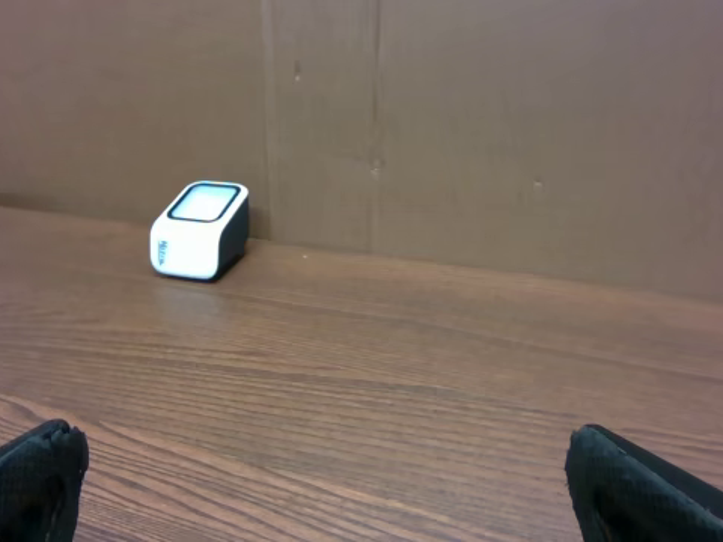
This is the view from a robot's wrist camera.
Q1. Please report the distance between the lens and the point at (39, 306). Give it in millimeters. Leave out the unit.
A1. 507

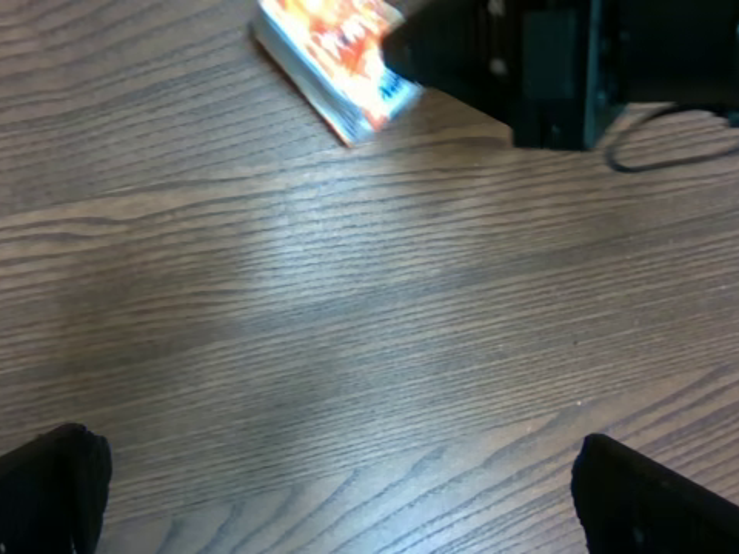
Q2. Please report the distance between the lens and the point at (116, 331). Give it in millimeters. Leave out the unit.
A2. 230

